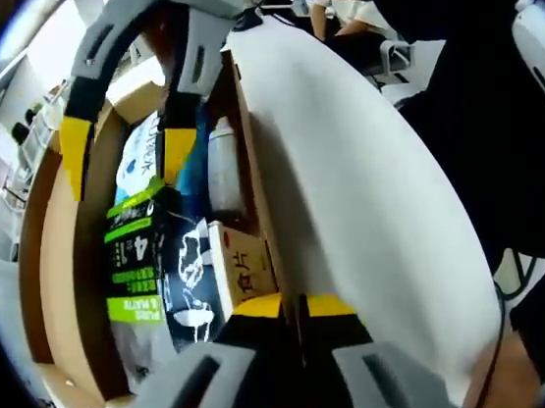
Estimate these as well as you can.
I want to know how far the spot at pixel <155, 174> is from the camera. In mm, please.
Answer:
143 mm
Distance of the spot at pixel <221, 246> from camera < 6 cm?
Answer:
no
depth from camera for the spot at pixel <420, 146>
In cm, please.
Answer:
19.3 cm
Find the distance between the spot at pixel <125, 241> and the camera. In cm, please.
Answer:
13.0 cm
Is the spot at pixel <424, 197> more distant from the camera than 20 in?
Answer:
no
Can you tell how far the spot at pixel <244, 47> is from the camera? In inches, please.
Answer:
13.3 in
